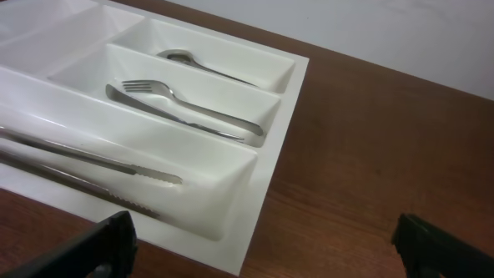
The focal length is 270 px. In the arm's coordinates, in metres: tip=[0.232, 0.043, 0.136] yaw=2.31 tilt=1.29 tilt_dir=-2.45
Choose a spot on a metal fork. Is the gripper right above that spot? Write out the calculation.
Metal fork: pixel (145, 86)
Spot straight below the gripper: below the image
Offset right in the image ≈ -0.139 m
Offset up in the image ≈ 0.260 m
Image right, in the arm's axes = (cos(yaw), sin(yaw)) = (cos(2.31), sin(2.31)) = (-0.674, 0.739)
Image up, in the arm's axes = (-sin(yaw), cos(yaw)) = (-0.739, -0.674)
Move = offset right * image right + offset up * image up = -0.139 * (-0.674, 0.739) + 0.260 * (-0.739, -0.674) = (-0.098, -0.278) m
Goal = tip + move = (0.232, 0.043) + (-0.098, -0.278) = (0.134, -0.235) m
Distance to move = sqrt((-0.098)^2 + (-0.278)^2) = 0.295 m
Lined up (within 0.02 m)? 0.295 >= 0.02, so no
